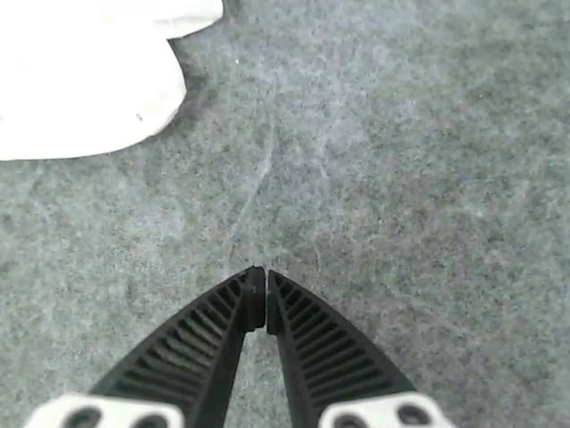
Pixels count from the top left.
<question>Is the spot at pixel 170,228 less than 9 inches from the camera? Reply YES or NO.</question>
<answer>YES</answer>
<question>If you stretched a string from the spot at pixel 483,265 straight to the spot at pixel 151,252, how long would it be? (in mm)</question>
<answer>114 millimetres</answer>
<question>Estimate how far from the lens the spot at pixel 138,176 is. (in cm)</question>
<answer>14.5 centimetres</answer>
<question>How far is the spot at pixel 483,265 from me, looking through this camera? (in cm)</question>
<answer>13.5 centimetres</answer>
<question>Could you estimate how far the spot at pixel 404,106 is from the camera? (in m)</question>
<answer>0.142 metres</answer>
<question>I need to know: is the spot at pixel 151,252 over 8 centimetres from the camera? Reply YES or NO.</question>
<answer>YES</answer>
